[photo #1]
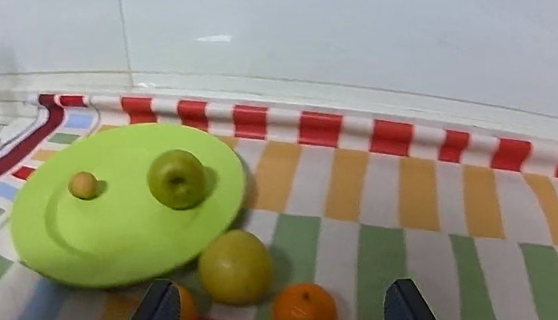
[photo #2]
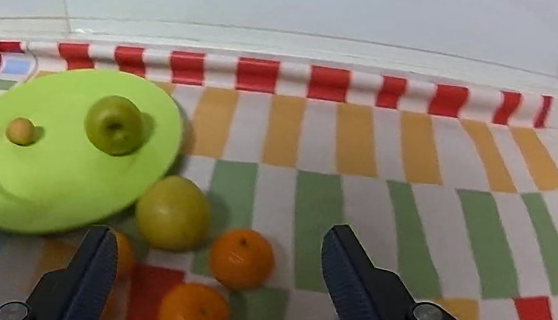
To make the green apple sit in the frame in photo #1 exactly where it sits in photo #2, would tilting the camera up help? no
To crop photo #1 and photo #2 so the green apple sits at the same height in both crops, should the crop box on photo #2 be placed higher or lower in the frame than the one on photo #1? higher
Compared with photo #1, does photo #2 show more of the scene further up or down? down
